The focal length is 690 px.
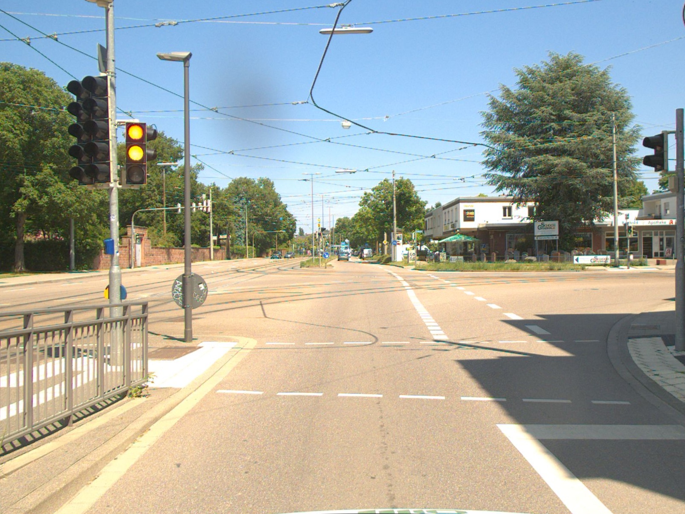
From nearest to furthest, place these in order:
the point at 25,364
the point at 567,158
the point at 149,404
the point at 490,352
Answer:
the point at 25,364, the point at 149,404, the point at 490,352, the point at 567,158

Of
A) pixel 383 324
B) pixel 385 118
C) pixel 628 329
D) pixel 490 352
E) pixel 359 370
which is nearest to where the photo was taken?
pixel 359 370

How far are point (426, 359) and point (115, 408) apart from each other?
470 cm

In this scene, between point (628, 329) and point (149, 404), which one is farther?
point (628, 329)

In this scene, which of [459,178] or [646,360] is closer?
[646,360]

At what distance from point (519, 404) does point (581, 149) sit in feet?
182

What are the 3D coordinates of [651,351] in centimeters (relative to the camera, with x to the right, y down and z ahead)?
(465, 135, 1020)

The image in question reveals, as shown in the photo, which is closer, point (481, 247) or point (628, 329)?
point (628, 329)

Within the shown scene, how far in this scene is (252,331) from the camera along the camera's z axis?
13.7 metres

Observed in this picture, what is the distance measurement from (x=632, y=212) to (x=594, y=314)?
67771 millimetres

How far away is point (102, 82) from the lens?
9.10 metres

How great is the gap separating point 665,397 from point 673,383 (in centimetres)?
69

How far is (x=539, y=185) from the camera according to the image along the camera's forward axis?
193 feet

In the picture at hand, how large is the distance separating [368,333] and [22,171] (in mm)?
43598

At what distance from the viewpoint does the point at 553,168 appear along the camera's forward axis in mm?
57167

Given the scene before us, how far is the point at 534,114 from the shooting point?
204 feet

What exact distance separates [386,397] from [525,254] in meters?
54.6

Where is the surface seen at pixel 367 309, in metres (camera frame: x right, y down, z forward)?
(0.66, 1.33, 18.37)

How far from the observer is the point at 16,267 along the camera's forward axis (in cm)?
5220

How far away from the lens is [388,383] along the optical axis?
27.0ft

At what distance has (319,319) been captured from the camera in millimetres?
15825

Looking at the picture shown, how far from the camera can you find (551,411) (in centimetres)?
670

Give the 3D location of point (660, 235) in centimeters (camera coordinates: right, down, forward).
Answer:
(3283, -209, 6998)
